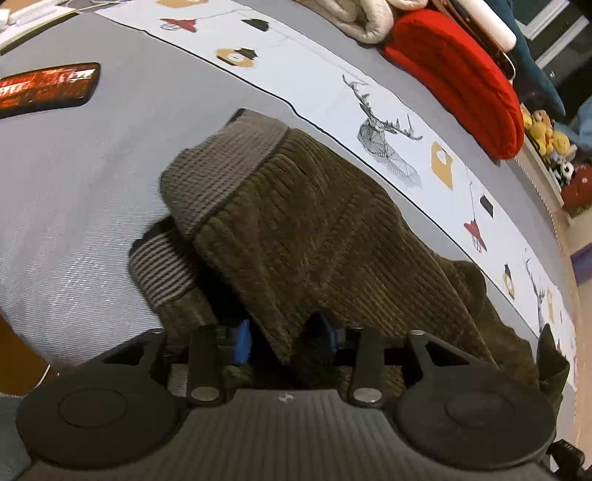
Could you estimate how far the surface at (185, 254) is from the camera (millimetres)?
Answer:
Roughly 146 mm.
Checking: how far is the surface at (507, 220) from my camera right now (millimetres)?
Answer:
Roughly 541 mm.
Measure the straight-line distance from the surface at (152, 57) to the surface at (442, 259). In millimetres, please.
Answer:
Roughly 428 mm.
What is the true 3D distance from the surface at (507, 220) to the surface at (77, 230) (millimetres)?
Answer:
Roughly 813 mm.
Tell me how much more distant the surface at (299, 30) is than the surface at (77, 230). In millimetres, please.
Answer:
Roughly 311 mm.
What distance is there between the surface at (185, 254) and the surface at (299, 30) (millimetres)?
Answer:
Roughly 580 mm.
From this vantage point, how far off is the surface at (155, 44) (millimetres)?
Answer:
Roughly 266 mm.
